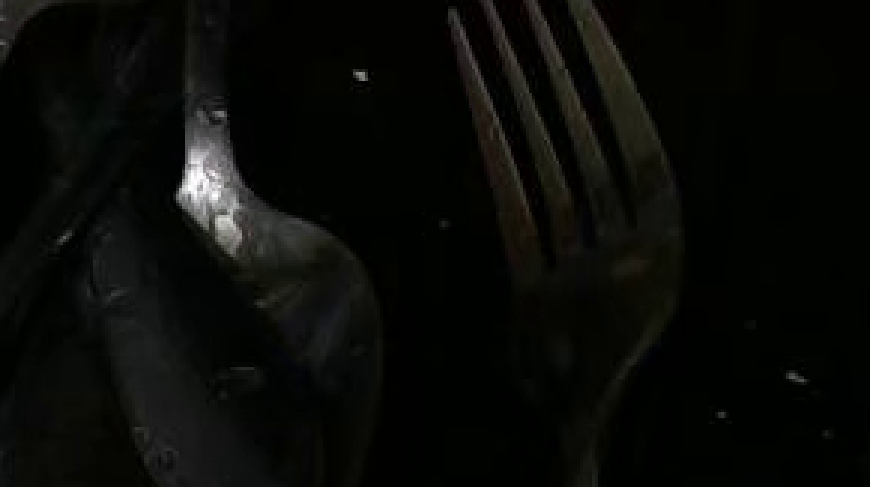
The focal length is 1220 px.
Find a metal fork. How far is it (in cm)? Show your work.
Location: (596, 240)
Endpoints: (515, 296), (679, 263)
Size in the image = √((679 - 515)² + (296 - 263)²) = 167 px
Actual size ≈ 1.9 cm
Depth = focal length · actual size / size in the image = 1220 · 1.9 / 167 = 13.9 cm
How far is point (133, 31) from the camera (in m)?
0.16
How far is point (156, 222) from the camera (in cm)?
14.6
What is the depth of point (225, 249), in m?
0.14
